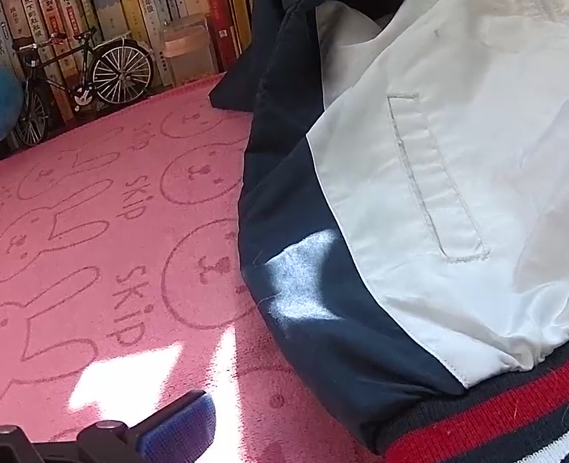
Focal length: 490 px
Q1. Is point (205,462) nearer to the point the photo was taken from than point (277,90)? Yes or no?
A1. yes

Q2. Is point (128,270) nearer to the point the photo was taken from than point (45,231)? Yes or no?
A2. yes

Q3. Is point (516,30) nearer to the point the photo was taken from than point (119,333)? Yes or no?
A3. no

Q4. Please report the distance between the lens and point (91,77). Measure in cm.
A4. 44.8

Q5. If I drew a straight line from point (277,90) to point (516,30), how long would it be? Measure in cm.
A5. 16.1

